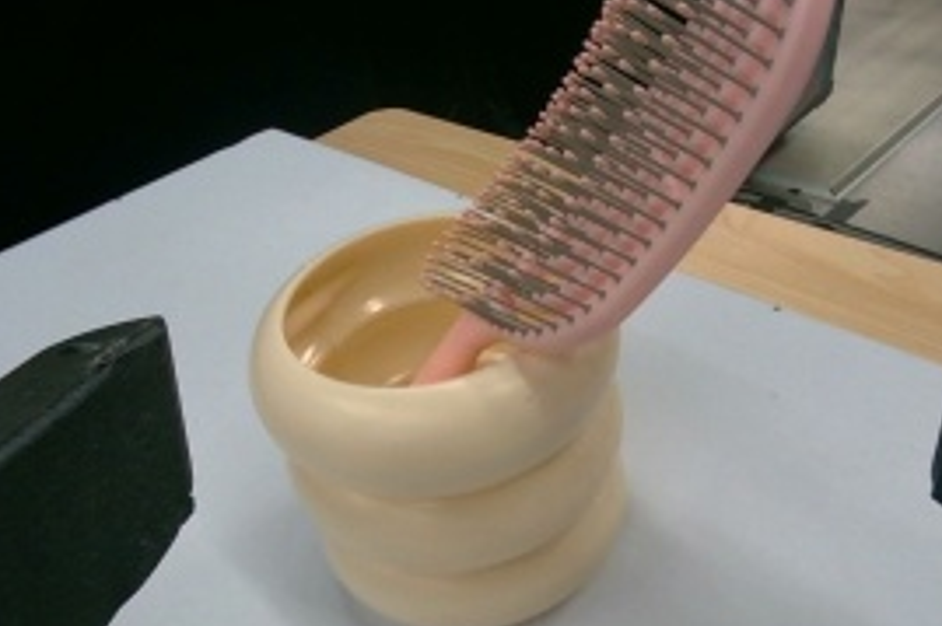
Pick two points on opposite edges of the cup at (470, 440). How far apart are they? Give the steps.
Physical size ≈ 12.6 cm
Edge pixels: (371, 233), (549, 606)
Apparent size = √((549 − 371)² + (606 − 233)²) = 413 px
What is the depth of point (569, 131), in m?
0.158
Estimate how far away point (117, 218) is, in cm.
47.9
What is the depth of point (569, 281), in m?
0.162
